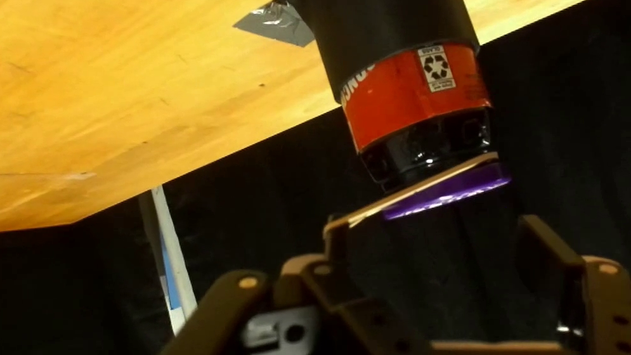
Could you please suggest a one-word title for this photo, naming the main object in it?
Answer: Jar
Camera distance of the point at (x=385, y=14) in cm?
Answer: approximately 21.4 centimetres
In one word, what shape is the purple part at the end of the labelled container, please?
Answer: Round
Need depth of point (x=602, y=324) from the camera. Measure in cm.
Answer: approximately 8.9 centimetres
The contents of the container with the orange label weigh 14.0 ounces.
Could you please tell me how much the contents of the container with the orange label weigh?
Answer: The contents weigh 14.0 ounces.
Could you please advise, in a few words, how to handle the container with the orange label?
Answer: Grip firmly, avoid dropping it
